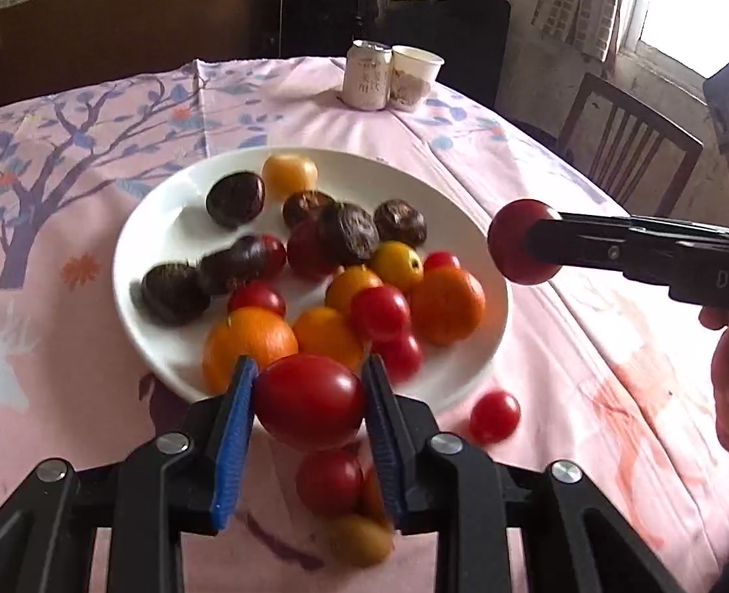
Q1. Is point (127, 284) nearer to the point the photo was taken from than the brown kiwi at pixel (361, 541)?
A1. no

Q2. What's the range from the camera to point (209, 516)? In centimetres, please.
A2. Somewhere near 6.4 centimetres.

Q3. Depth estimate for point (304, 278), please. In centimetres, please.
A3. It's 25.1 centimetres away.

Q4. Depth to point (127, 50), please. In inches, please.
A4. Maybe 32.6 inches.

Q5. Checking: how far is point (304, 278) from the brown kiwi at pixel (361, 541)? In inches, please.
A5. Close to 6.2 inches.

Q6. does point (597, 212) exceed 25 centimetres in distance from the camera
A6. yes

